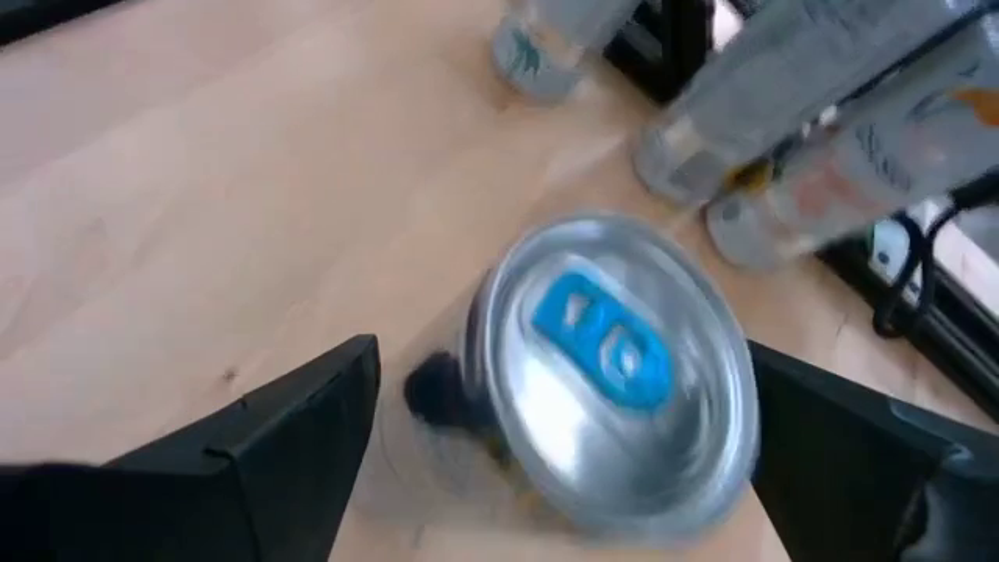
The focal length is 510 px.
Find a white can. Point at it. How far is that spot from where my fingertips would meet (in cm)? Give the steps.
Where the fingertips would meet: at (540, 369), depth: about 10.9 cm
White can: at (910, 145), depth: about 19.8 cm
Forward = object depth - fingertip depth = 19.8 - 10.9 = 8.9 cm
Right of the fingertips: about 15.5 cm
Down from the fingertips: about -7.3 cm
Straight-line distance = sqrt(forward^2 + right^2 + down^2) = sqrt(8.9^2 + 15.5^2 + (-7.3)^2) = 19.3 cm
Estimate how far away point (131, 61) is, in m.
0.189
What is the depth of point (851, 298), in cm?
29.9
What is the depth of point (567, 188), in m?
0.249
